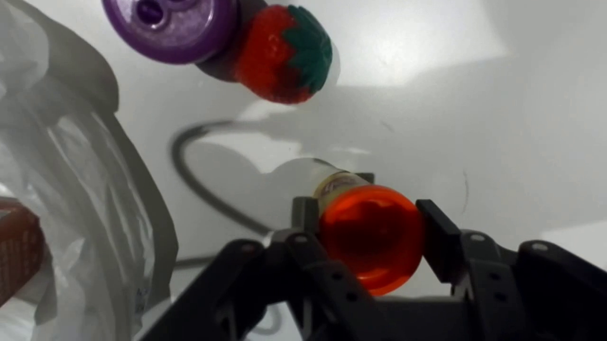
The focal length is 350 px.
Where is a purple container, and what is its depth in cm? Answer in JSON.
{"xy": [175, 30], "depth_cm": 12.2}
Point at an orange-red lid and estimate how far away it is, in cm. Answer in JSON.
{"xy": [372, 241], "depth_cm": 15.4}
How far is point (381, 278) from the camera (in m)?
0.152
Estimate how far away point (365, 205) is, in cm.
15.1
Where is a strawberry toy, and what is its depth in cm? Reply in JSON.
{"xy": [284, 54], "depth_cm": 14.2}
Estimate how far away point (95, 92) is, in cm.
18.2
